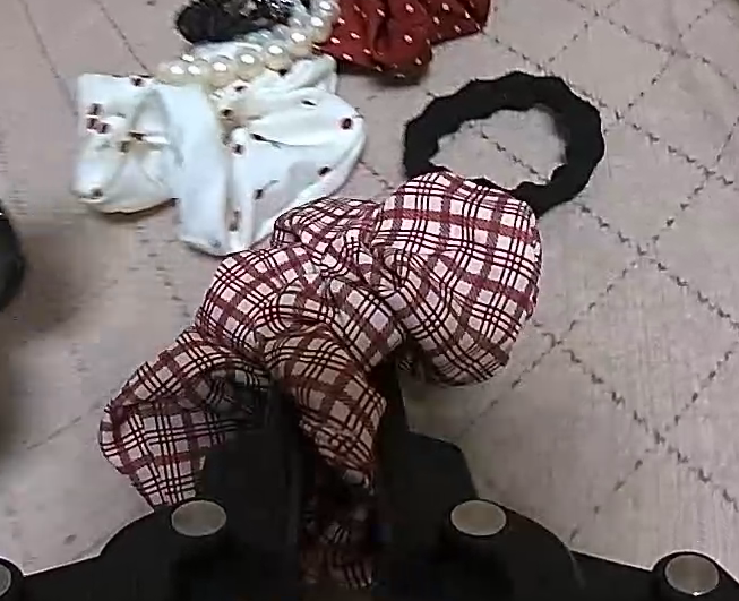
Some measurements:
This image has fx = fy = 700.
- How far is pixel <638, 257> from me, looking through this camera (cm)?
= 16.6
- Quick one: the light checked scrunchie seen at <370, 291> or pixel <128, 16>, which is farther out from the camera?
= pixel <128, 16>
- Compute the depth of pixel <465, 557> in camera coordinates. Use cm.
= 7.5
- Okay, how far behind pixel <404, 597> does pixel <343, 595> sit (cm)?
= 6.2
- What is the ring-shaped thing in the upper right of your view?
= A black hair tie.
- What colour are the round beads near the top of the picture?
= Pearly cream white.
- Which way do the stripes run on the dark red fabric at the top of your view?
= It has small pale dots, not stripes.
